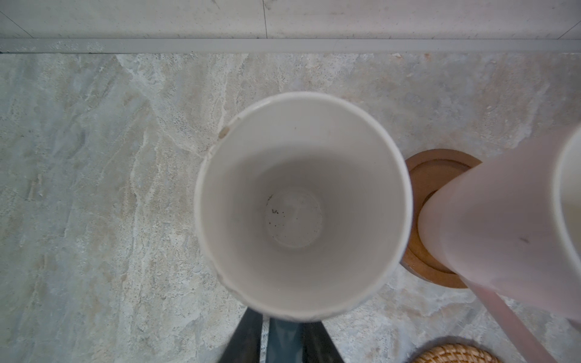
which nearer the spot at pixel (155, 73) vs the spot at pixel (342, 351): The spot at pixel (342, 351)
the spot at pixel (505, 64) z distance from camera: 0.207 metres
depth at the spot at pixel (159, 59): 0.229 metres
